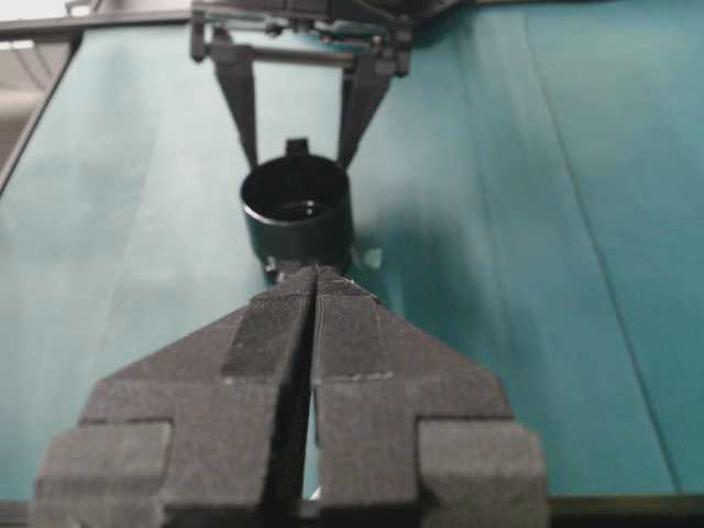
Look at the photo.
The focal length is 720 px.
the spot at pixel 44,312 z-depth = 18.9 in
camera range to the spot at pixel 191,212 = 21.1 in
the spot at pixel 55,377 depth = 17.5 in
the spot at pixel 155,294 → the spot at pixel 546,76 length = 14.8 in
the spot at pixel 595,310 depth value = 17.5 in
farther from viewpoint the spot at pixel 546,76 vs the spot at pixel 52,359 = the spot at pixel 546,76
